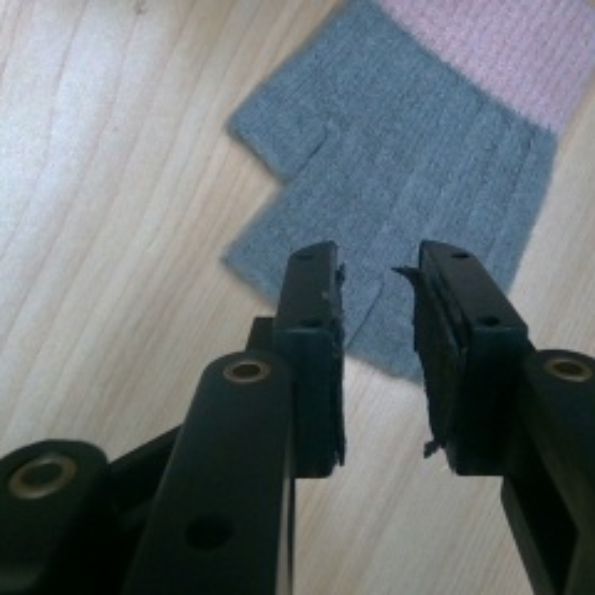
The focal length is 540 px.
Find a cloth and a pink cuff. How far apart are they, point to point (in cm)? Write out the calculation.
Cloth: at (405, 120), depth ~ 17.7 cm
Pink cuff: at (521, 45), depth ~ 19.4 cm
Difference in the image plane ~ 5.5 cm
Depth difference = 19.4 - 17.7 = 1.7 cm
Straight-line distance = sqrt(difference in the image plane**2 + depth difference**2) = sqrt(5.5**2 + 1.7**2) = 5.8 cm
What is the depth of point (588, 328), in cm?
19.8
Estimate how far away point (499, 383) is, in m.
0.081
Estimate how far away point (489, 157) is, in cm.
18.5
